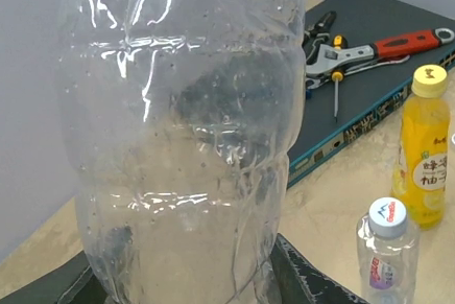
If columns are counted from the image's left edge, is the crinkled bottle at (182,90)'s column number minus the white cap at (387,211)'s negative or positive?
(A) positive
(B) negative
(B) negative
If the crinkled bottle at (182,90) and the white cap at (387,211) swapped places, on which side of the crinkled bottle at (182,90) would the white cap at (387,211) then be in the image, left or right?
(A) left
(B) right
(A) left
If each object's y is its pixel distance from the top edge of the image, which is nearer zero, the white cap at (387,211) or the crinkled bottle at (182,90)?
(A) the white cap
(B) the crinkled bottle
(B) the crinkled bottle
